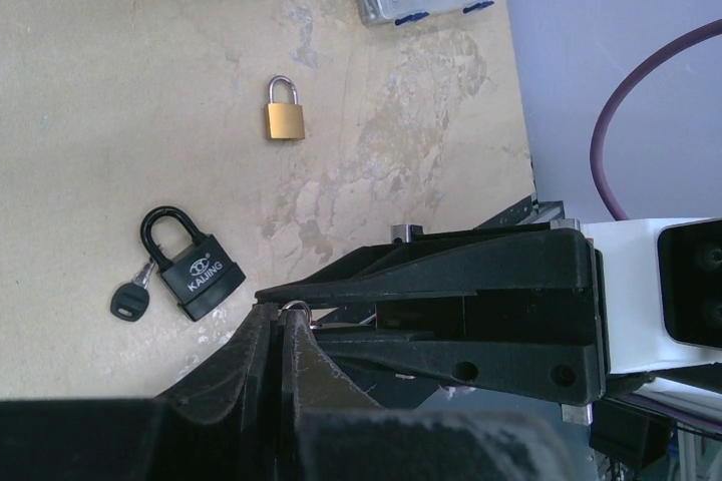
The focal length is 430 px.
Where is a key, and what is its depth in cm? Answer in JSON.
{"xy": [129, 301], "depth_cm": 32.7}
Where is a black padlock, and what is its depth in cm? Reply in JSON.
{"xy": [201, 276], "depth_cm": 33.6}
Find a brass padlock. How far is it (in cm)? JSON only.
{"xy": [283, 114], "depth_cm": 38.4}
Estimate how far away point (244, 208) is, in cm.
38.1
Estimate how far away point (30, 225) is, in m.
0.293
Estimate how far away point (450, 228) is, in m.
0.539
